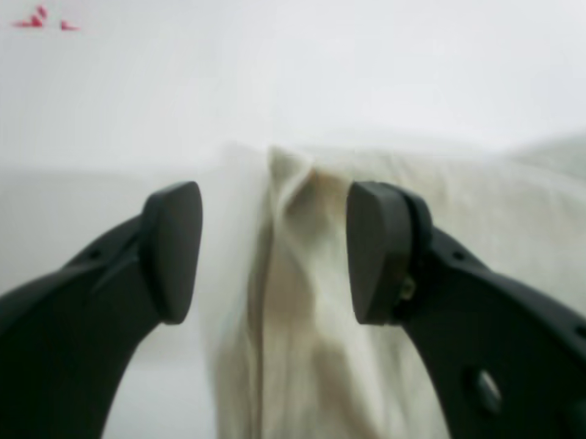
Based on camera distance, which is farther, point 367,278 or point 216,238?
point 216,238

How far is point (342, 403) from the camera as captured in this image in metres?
0.145

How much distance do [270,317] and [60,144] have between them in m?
0.120

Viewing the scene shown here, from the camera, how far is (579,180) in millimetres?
147

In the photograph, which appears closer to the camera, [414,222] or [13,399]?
[13,399]

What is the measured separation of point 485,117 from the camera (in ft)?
0.478

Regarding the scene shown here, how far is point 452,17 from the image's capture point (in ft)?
0.473

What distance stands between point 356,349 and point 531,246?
0.089 m

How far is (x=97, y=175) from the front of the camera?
14.4 centimetres

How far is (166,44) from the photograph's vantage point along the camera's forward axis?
143 mm

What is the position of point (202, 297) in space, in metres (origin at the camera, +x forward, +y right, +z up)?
(0.147, -0.040, -0.035)

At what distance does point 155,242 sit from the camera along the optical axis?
82mm

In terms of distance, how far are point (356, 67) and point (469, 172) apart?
0.067m

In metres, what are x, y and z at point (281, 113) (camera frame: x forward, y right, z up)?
(0.145, -0.005, 0.046)

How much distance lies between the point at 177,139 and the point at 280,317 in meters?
0.090

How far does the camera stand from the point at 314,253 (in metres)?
0.145

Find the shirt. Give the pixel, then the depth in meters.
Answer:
[300, 255], 0.144 meters

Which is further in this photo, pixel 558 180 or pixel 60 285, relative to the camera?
pixel 558 180
